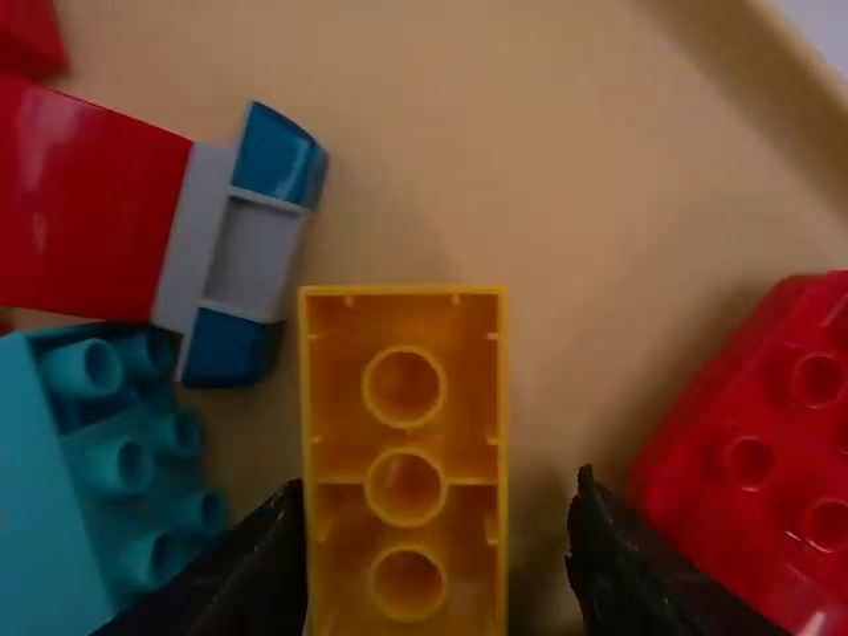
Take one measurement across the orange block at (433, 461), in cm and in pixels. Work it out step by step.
Real size ≈ 3.1 cm
Edges: (304, 461), (505, 461)
Size in the image = 505 - 304 = 201 px
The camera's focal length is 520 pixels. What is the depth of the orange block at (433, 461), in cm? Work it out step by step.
Depth = focal length · real size / size in the image = 520 · 3.1 / 201 = 8.0 cm
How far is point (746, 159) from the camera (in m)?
0.097
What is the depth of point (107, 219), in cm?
8.0
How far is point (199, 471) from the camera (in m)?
0.100
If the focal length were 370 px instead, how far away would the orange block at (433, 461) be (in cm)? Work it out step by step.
Depth = focal length · real size / size in the image = 370 · 3.1 / 201 = 5.7 cm
